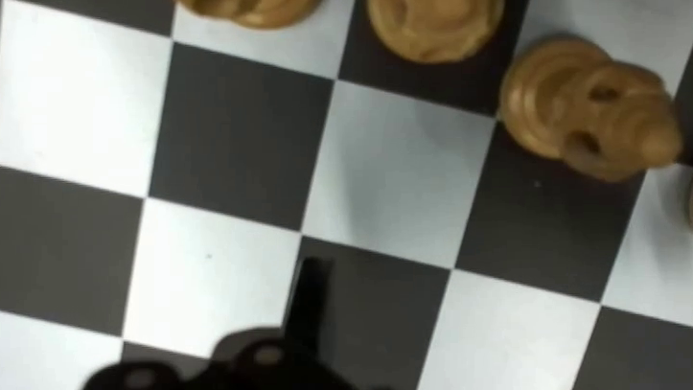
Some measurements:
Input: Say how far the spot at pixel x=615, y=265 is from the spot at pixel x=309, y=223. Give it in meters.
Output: Estimated: 0.078 meters.
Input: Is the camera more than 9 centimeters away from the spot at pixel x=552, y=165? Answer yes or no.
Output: Yes
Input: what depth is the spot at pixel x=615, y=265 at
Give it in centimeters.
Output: I'd say 17.3 centimeters.
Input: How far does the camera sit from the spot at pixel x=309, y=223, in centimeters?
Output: It's about 17.7 centimeters away.
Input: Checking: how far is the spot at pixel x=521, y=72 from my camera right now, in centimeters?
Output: I'd estimate 15.5 centimeters.
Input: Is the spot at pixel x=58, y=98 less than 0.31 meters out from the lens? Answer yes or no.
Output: Yes
